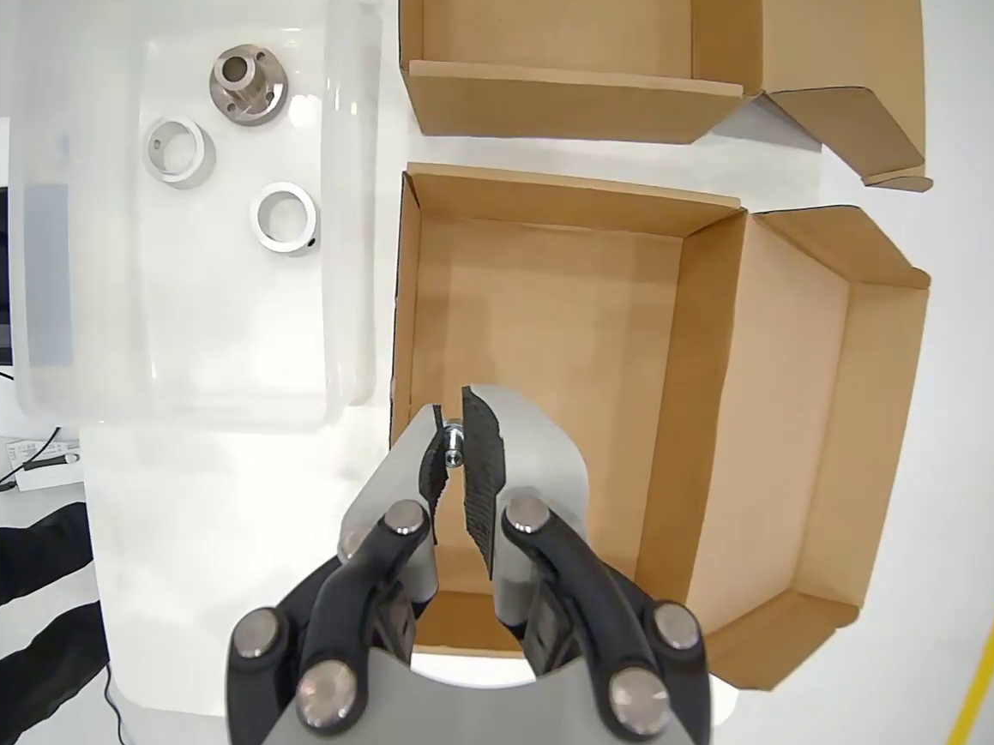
The span of the metal flange at (250, 80) from edge to edge is 2.1 inches.
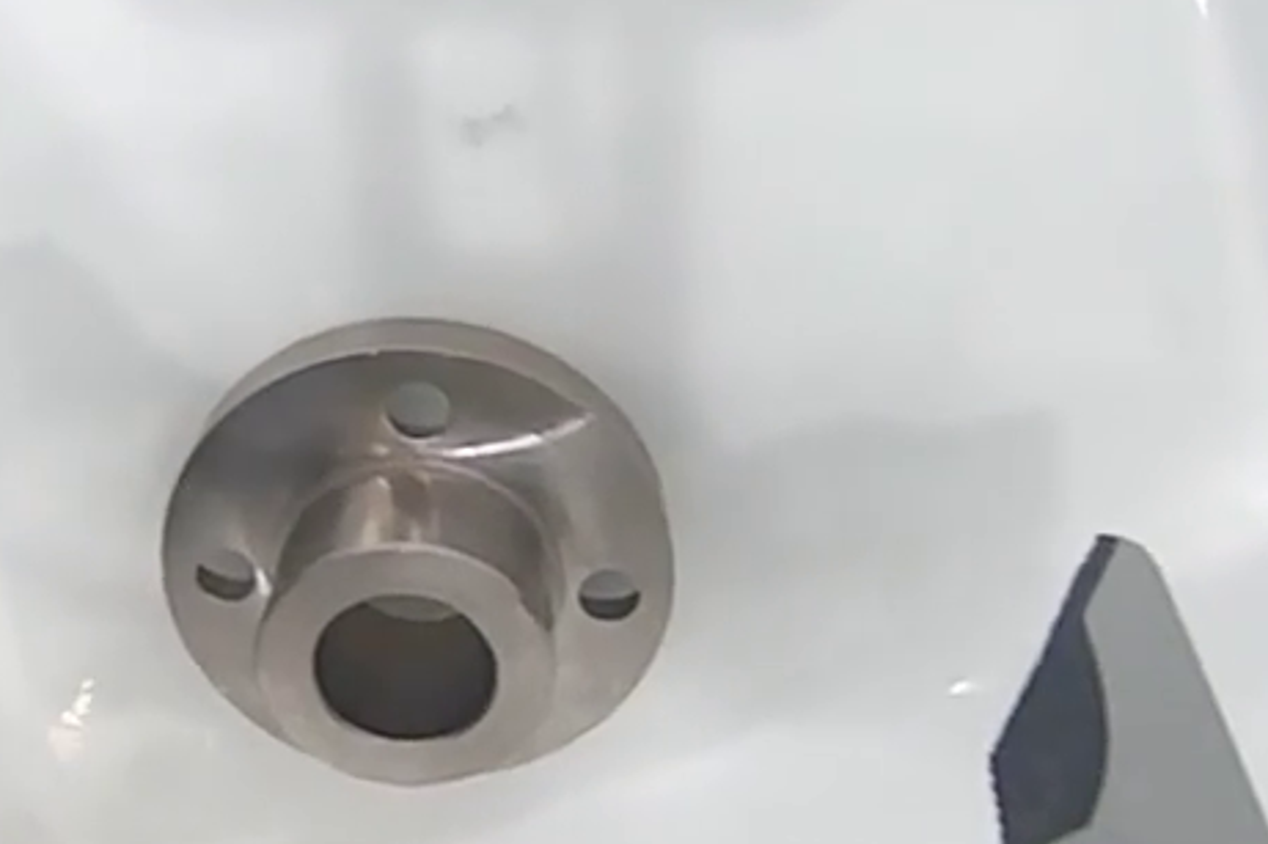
The span of the steel flanged hub at (422, 584) from edge to edge is 2.1 inches.
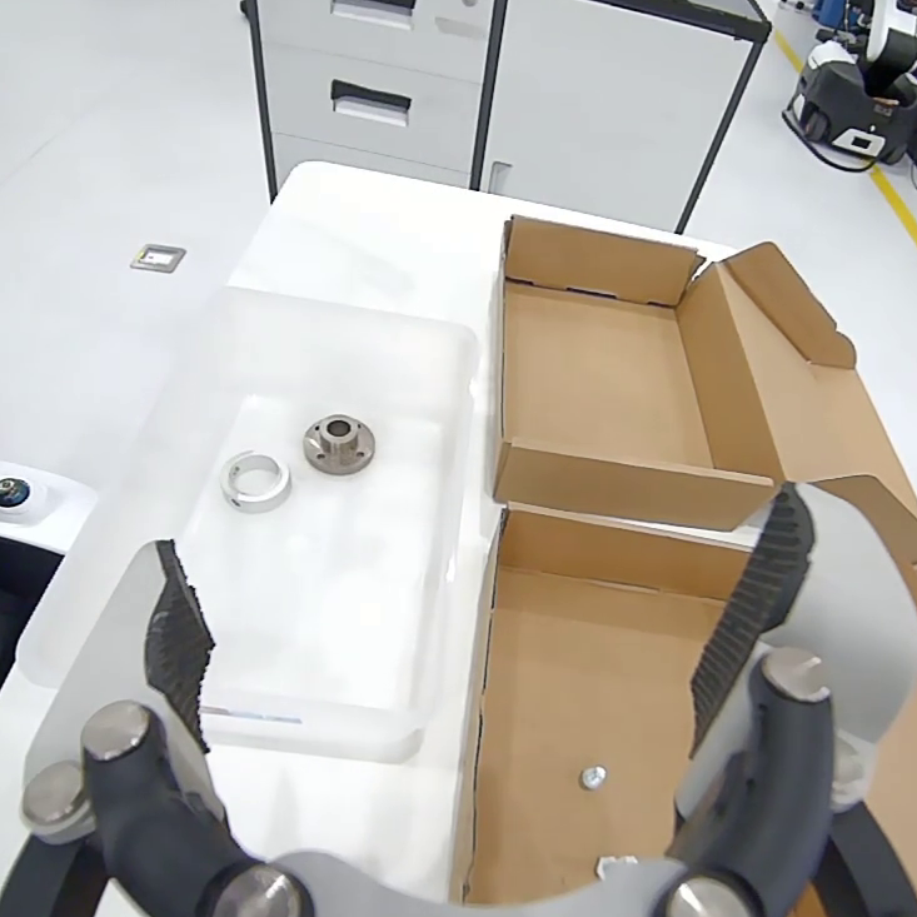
The span of the hub at (332, 443) from edge to edge is 2.2 inches.
